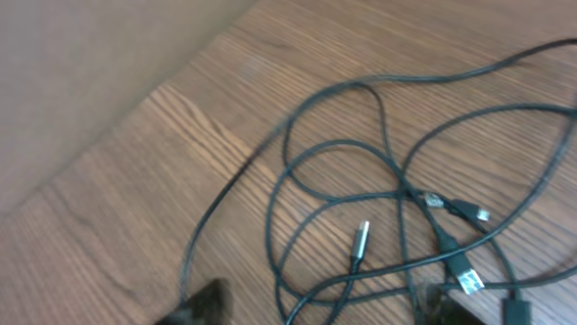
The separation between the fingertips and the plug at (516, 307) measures seven inches.
